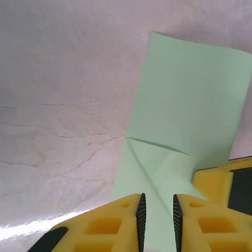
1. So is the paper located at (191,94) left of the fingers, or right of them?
right
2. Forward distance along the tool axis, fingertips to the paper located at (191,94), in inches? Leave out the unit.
5.5
